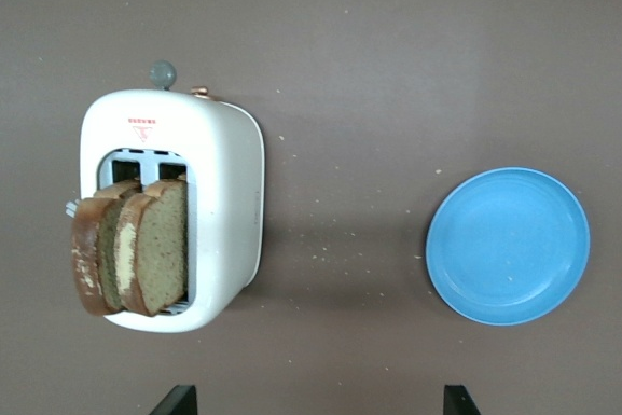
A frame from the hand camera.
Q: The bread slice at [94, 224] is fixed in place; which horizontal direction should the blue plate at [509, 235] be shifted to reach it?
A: Left.
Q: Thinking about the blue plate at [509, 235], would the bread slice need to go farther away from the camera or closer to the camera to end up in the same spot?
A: Farther.
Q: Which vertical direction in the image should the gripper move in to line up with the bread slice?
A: Up.
